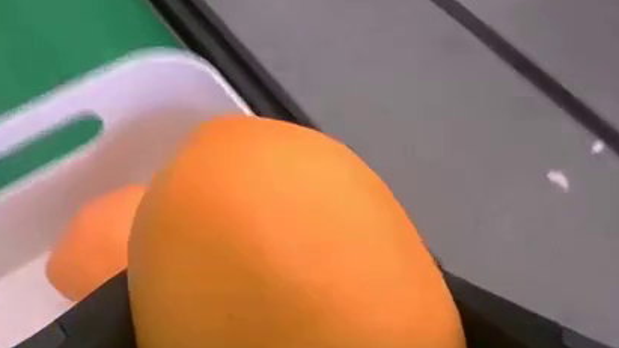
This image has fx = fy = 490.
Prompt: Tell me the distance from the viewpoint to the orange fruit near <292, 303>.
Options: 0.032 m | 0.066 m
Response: 0.066 m

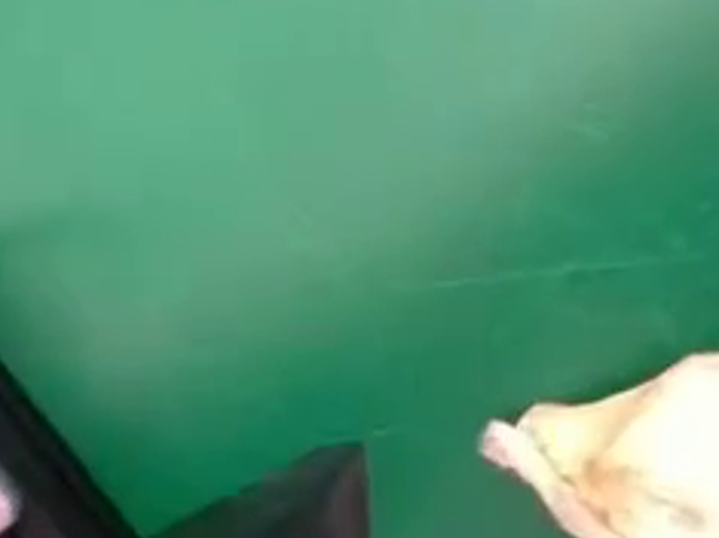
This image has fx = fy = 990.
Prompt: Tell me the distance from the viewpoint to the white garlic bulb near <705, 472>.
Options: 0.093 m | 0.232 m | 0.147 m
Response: 0.147 m

